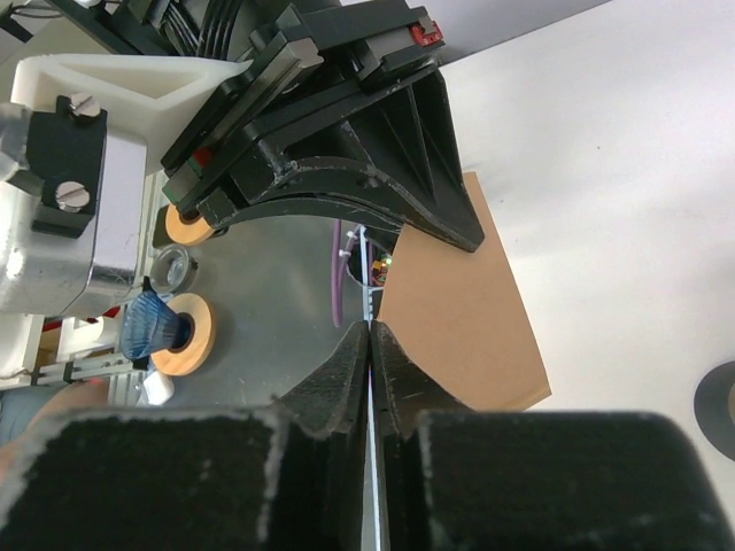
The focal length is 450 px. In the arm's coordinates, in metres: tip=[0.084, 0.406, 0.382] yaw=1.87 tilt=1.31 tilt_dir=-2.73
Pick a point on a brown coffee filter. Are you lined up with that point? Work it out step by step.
Brown coffee filter: pixel (459, 310)
Going straight down, the gripper lands at: (519, 419)
Gap right in the picture ~ 0.018 m (as if seen from straight overhead; perspective puts the point's pixel left of the landing spot)
Gap up in the picture ~ 0.022 m
Picture right, in the arm's axes = (cos(yaw), sin(yaw)) = (cos(1.87), sin(1.87)) = (-0.295, 0.956)
Picture up, in the arm's axes = (-sin(yaw), cos(yaw)) = (-0.956, -0.295)
Move = gap right * picture right + gap up * picture up = 0.018 * (-0.295, 0.956) + 0.022 * (-0.956, -0.295) = (-0.026, 0.011) m
New position = tip + move = (0.084, 0.406) + (-0.026, 0.011) = (0.058, 0.417) m
Distance to move = sqrt((-0.026)**2 + 0.011**2) = 0.028 m
Lined up (within 0.02 m)? 0.028 >= 0.02, so no
